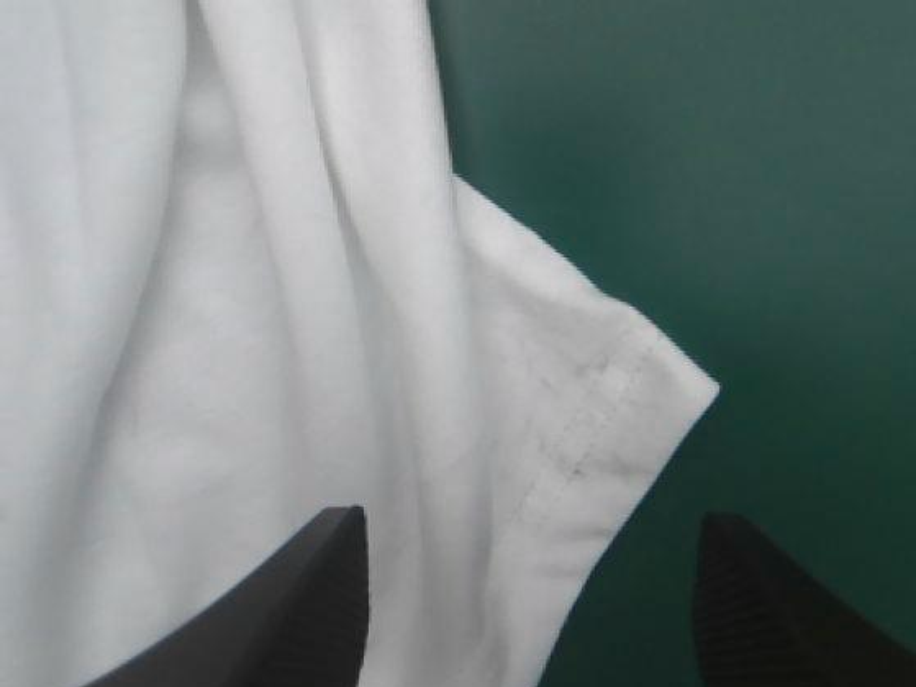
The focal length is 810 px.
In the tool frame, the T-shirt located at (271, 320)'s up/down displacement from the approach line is 0.021 m up.
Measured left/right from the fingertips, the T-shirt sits 0.054 m left.
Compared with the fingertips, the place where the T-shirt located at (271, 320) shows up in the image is higher.
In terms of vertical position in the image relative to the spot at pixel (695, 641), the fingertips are further up.
